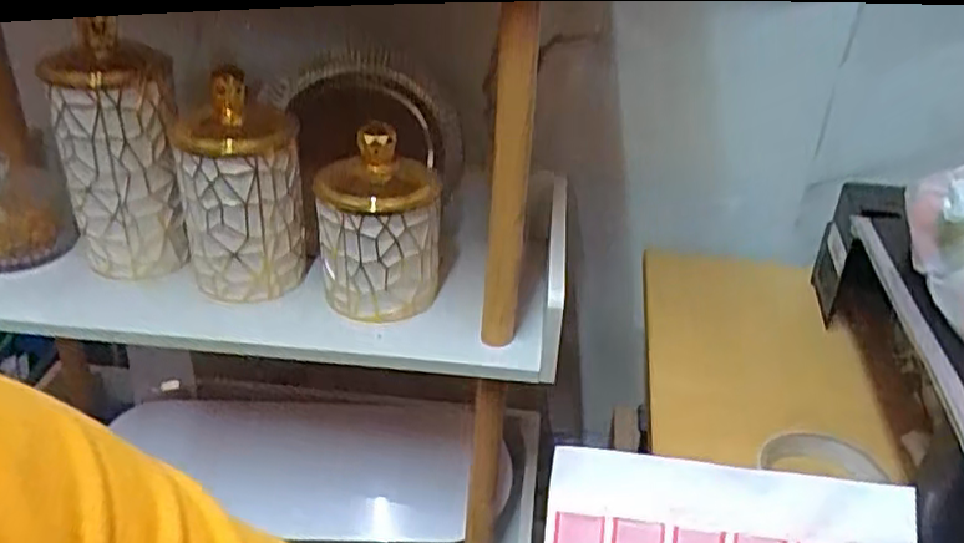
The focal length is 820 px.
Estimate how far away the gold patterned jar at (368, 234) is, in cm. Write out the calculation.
Edges: (368, 121), (391, 322)
Real size ≈ 18.1 cm
Size in the image = sqrt((391 - 368)^2 + (322 - 121)^2) = 202 px
Depth = focal length * real size / size in the image = 820 * 18.1 / 202 = 73.5 cm
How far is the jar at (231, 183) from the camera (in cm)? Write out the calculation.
Edges: (229, 64), (247, 303)
Real size ≈ 22.3 cm
Size in the image = sqrt((247 - 229)^2 + (303 - 64)^2) = 240 px
Depth = focal length * real size / size in the image = 820 * 22.3 / 240 = 76.2 cm
